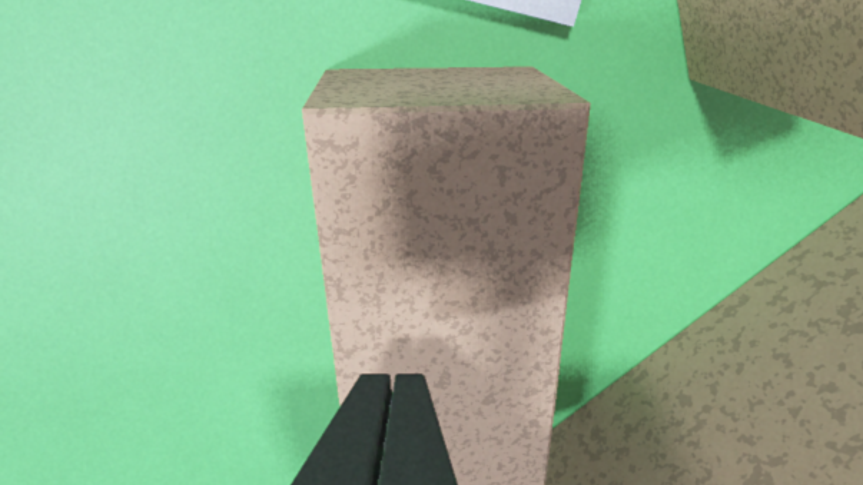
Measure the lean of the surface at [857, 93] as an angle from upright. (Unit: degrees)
0°
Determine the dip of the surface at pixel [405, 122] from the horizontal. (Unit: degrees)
0°
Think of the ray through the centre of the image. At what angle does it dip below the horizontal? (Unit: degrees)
63°
